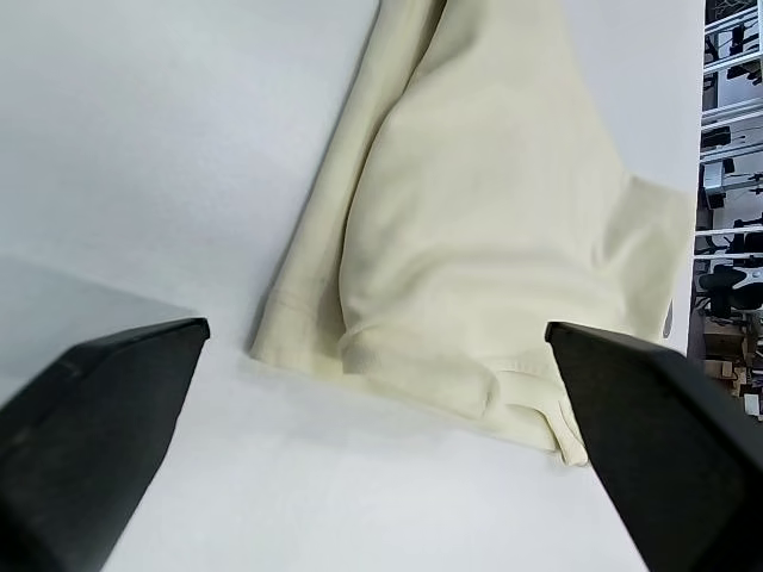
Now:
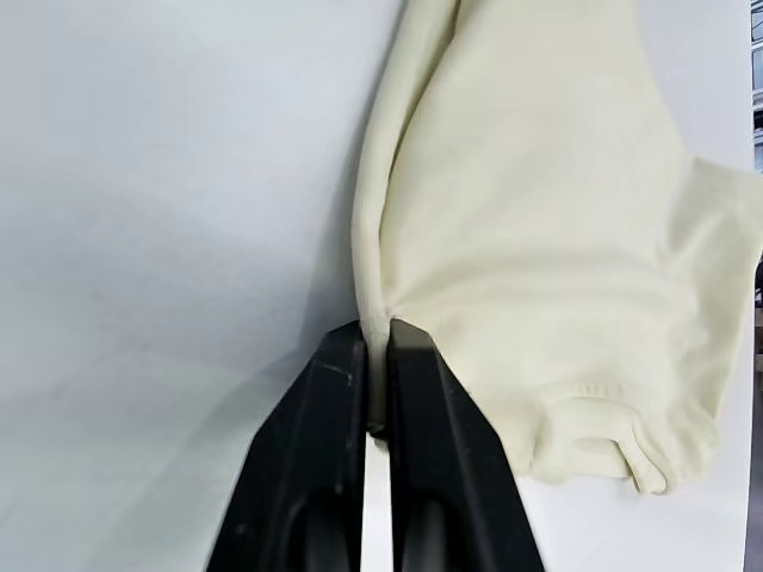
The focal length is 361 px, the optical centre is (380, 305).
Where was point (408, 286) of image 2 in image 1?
[384, 291]
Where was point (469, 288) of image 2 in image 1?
[434, 293]
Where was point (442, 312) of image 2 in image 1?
[412, 312]
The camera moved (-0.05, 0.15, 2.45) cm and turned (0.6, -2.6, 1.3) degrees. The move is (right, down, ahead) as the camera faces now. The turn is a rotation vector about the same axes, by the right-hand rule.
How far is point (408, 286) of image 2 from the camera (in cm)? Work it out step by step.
In image 1: (384, 291)
Lens distortion: small
With the camera's turn undone = (384, 291) rotated by (-0.6, 2.6, -1.3) degrees = (400, 294)
Shift in x = 400 − 408 = -8 px, too small to triangulate
Depth ≈ 9.4 cm
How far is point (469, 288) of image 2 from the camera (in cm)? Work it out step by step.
In image 1: (434, 293)
Lens distortion: small
With the camera's turn undone = (434, 293) rotated by (-0.6, 2.6, -1.3) degrees = (451, 295)
Shift in x = 451 − 469 = -18 px
Pixels from centre = 451 − 380 = 71 px
Depth = (focal length × move right − pixels from centre × move ahead) ÷ shift = (361 × (-0.05) − 71 × 2.45) ÷ (-18) = (-18.05 − 173.95) ÷ (-18) = -192 ÷ (-18) = 10.7 cm
